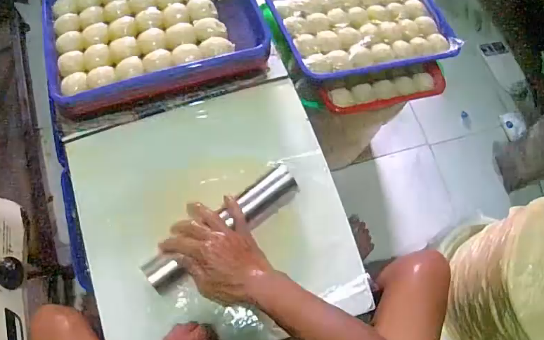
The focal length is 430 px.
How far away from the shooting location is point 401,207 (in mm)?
1187

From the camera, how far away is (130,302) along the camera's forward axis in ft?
1.891

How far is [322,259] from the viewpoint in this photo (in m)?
0.632

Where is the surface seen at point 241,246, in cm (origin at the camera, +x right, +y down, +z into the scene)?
(-3.8, 9.8, 55.1)

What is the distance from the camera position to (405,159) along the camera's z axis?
1226mm

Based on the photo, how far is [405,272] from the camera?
2.115ft

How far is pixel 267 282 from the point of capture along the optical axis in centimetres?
49.7

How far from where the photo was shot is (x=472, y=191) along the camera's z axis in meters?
1.209

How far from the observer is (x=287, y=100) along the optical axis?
0.722 metres

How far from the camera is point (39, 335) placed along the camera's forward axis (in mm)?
529
